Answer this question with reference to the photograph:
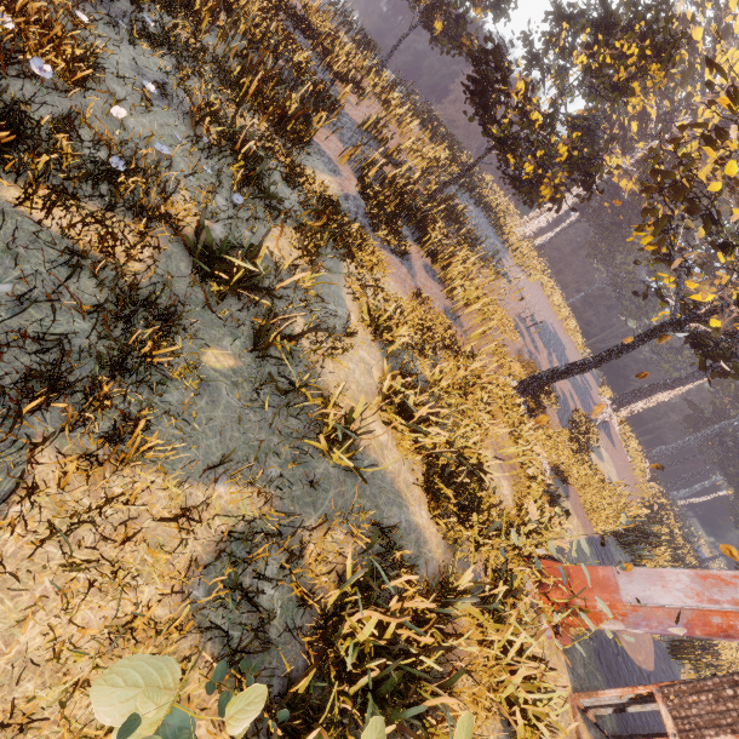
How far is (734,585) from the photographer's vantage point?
9.65 m

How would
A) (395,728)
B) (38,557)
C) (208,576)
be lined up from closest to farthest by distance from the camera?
(38,557) → (208,576) → (395,728)

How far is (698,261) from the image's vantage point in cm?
4053

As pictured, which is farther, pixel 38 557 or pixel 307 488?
pixel 307 488

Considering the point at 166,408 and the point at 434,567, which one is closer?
the point at 166,408

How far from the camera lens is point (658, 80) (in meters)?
15.8

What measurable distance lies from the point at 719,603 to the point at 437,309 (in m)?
12.0

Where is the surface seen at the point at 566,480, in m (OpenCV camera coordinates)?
(9.14, 5.13, 17.98)

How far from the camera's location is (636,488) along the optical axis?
33.1m

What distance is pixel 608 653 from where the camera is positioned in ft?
42.5

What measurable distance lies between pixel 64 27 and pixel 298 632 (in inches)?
407

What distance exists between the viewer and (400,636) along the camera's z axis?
6.06m

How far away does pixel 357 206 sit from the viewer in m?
14.6

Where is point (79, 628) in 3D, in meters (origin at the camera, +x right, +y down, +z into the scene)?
(-2.54, 2.26, 3.44)

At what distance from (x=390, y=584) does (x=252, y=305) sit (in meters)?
5.26

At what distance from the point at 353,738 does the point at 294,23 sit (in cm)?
2557

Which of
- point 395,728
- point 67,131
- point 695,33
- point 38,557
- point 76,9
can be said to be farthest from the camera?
point 695,33

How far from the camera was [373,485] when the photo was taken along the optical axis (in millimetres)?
7311

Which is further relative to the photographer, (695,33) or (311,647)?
(695,33)

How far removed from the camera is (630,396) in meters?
38.9

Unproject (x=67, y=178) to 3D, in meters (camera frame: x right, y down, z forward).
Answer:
(-4.19, -2.65, 5.38)

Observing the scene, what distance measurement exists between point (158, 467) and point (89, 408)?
0.96 meters

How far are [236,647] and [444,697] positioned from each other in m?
2.81
